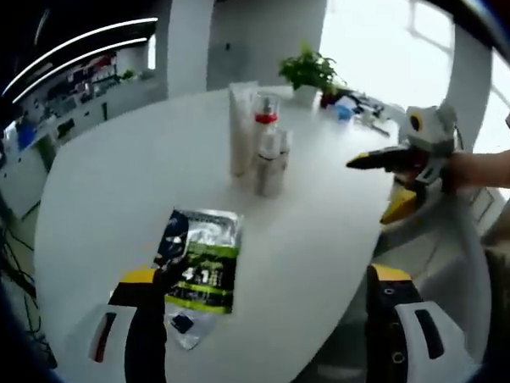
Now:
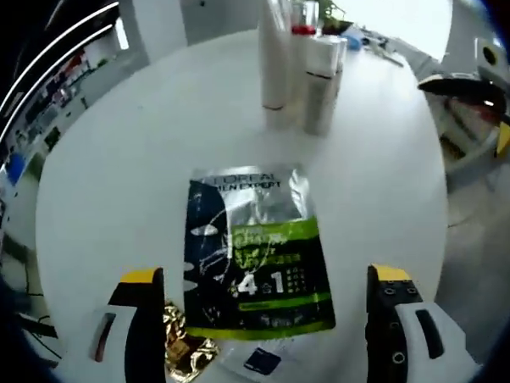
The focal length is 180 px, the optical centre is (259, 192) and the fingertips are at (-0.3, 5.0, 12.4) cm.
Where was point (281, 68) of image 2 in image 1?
[242, 148]
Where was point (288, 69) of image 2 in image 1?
[248, 147]
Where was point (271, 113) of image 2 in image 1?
[235, 176]
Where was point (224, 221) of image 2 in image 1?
[185, 237]
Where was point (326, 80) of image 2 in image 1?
[268, 161]
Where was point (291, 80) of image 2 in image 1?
[250, 156]
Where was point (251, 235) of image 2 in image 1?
[198, 248]
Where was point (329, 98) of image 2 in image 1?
[272, 173]
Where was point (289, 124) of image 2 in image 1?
[247, 186]
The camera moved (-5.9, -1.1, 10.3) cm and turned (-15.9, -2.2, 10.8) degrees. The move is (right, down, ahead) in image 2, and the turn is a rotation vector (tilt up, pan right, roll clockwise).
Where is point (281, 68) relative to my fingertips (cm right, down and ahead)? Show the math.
Same point in image 1: (242, 148)
Lens distortion: too large to triangulate
Depth by eye ≈ 15.0 cm
Right of the camera ≈ 2.2 cm
Down from the camera ≈ -12.6 cm
Offset = (right, down, depth) − fingertips = (2.2, -12.6, 15.0) − (-0.3, 5.0, 12.4) = (2.5, -17.6, 2.6) cm
Is that point where the fingertips would close? no
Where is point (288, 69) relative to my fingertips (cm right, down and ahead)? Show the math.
Same point in image 1: (248, 147)
Lens distortion: too large to triangulate
Depth by eye ≈ 15.6 cm
Right of the camera ≈ 3.0 cm
Down from the camera ≈ -13.0 cm
Offset = (right, down, depth) − fingertips = (3.0, -13.0, 15.6) − (-0.3, 5.0, 12.4) = (3.3, -18.0, 3.2) cm
Is that point where the fingertips would close? no
